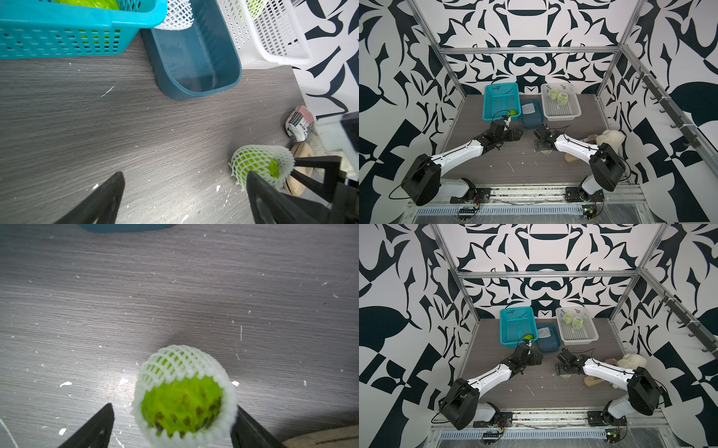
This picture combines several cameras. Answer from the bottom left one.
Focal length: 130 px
| point <195, 273> distance to camera | 143 millimeters. |
| point <31, 289> distance to camera | 156 millimeters. |
| the grey wood-grain bench at <174, 291> distance to camera | 145 millimeters. |
| point <261, 351> distance to camera | 143 millimeters. |
| point <35, 272> distance to camera | 155 millimeters. |
| point <253, 272> distance to camera | 139 millimeters. |
| point <195, 273> ↔ the grey wood-grain bench at <174, 291> distance | 30 millimeters. |
| point <35, 311> distance from viewpoint | 157 millimeters. |
